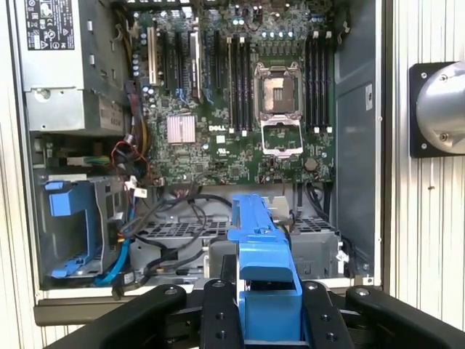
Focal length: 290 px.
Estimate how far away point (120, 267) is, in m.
0.349
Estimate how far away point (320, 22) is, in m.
0.460
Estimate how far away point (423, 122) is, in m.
0.489
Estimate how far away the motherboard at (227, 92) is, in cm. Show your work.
Physical size: about 31.1 cm
Opposite edges: (141, 94), (332, 91)
Size in the image = sqrt((332 - 141)^2 + (94 - 91)^2) = 191 px
Distance from the camera = focal length * physical size / size in the image = 290 * 31.1 / 191 = 47.2 cm
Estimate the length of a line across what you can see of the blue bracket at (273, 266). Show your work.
Physical size: about 2.1 cm
Opposite edges: (239, 272), (293, 264)
Size in the image = sqrt((293 - 239)^2 + (272 - 264)^2) = 55 px
